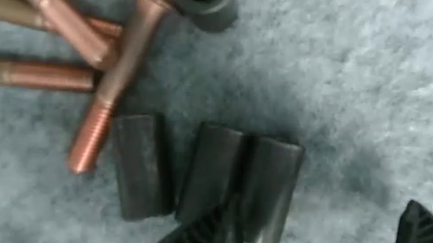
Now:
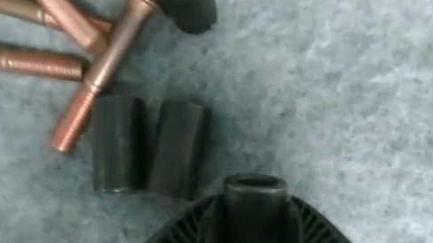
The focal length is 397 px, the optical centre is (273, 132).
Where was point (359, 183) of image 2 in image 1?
[400, 196]
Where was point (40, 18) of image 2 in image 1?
[39, 23]
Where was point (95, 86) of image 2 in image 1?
[110, 100]
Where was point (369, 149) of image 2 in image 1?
[410, 162]
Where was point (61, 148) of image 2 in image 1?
[79, 169]
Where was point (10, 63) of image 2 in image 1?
[13, 77]
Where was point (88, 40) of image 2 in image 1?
[99, 57]
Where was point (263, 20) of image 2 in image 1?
[295, 20]
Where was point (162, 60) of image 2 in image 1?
[181, 67]
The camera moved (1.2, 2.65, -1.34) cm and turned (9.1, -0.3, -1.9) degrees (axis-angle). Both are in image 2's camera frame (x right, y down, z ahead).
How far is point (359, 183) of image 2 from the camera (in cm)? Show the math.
Match in image 1: (400, 196)
Lens distortion: small
Corrected for the turn = (400, 196) rotated by (-9.1, 0.3, 1.9) degrees = (404, 268)
Shift in y = 268 − 183 = 85 px
Pixels from centre = 268 − 132 = 136 px
Depth = (focal length × move down − pixels from centre × move ahead) ÷ shift = (397 × 2.65 − 136 × (-1.34)) ÷ 85 = (1052.05 − (-182.24)) ÷ 85 = 1234.29 ÷ 85 = 14.5 cm
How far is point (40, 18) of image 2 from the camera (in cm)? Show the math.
Match in image 1: (39, 23)
Lens distortion: small
Corrected for the turn = (39, 23) rotated by (-9.1, 0.3, 1.9) degrees = (52, 81)
Shift in y = 81 − 18 = 63 px
Pixels from centre = 81 − 132 = -51 px
Depth = (focal length × move down − pixels from centre × move ahead) ÷ shift = (397 × 2.65 − (-51) × (-1.34)) ÷ 63 = (1052.05 − 68.34) ÷ 63 = 983.71 ÷ 63 = 15.6 cm
